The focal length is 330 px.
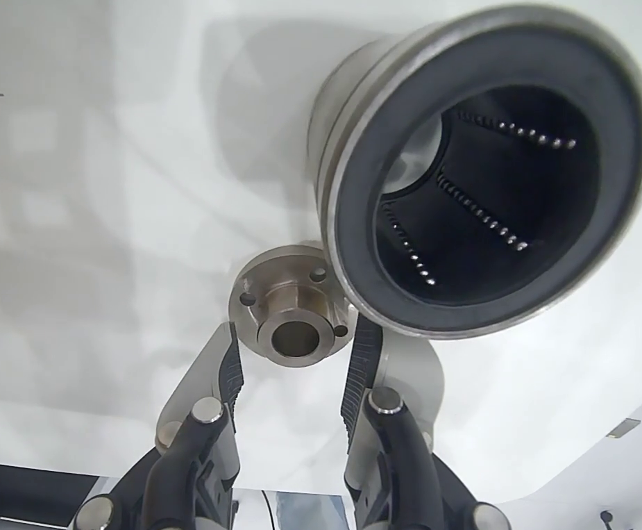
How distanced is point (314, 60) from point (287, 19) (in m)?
0.013

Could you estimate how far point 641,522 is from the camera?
178.4 centimetres

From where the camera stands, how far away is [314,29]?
102mm

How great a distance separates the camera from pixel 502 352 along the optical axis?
17.5 cm

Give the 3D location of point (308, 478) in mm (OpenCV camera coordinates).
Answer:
(-8, 153, 223)

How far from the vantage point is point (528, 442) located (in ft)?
0.693

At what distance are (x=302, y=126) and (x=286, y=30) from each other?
2.6 centimetres

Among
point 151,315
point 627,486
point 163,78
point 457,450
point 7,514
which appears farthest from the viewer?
point 627,486

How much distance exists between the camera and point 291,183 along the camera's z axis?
0.122m

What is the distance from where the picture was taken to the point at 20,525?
44.2 cm

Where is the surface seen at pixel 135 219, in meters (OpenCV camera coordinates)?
(-0.069, -0.016, 0.123)

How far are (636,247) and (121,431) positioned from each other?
28.2 cm

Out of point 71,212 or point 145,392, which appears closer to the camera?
point 71,212

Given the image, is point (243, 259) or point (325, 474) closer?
point (243, 259)

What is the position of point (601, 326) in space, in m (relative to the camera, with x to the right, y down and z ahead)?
(0.139, 0.031, 0.169)

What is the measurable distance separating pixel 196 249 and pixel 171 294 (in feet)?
0.086

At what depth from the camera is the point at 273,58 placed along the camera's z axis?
0.343 feet

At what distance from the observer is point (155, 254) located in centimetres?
13.1

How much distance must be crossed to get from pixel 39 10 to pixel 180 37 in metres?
0.042

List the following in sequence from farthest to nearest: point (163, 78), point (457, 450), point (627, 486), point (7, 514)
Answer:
1. point (627, 486)
2. point (7, 514)
3. point (457, 450)
4. point (163, 78)

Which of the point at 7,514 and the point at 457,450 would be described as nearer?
the point at 457,450

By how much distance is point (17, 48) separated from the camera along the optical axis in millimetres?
96

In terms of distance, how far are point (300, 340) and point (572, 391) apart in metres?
0.166
